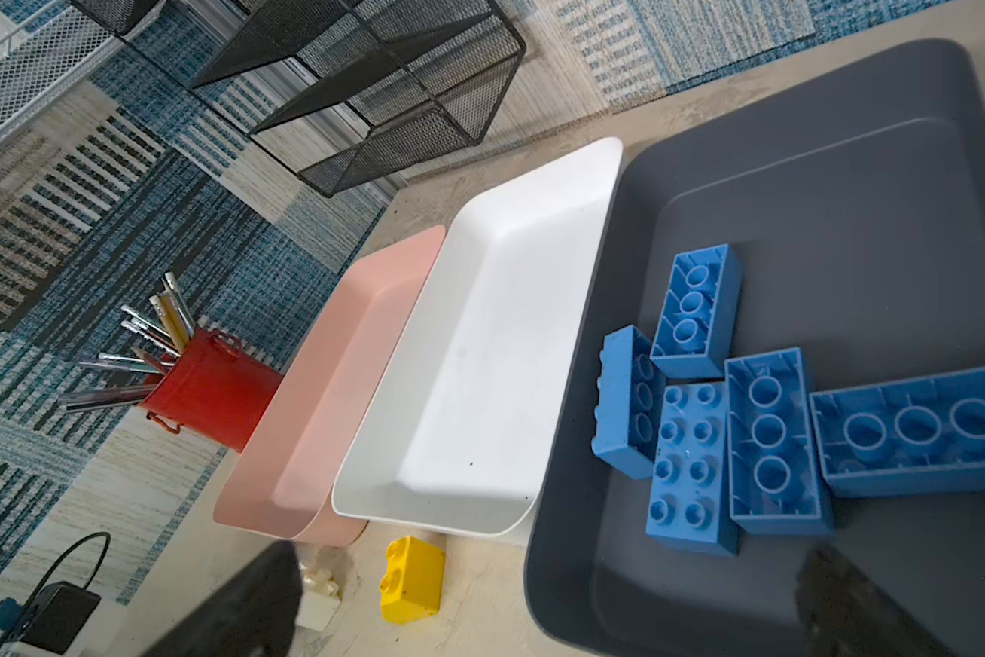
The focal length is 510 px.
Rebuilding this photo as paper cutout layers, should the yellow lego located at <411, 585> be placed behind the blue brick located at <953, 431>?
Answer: yes
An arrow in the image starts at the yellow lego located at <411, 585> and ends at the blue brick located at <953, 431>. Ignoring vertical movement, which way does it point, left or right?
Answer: right
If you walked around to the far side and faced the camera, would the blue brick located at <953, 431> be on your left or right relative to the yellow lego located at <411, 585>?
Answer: left
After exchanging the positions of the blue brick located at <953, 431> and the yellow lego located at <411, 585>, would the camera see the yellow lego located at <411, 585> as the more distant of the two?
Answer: no
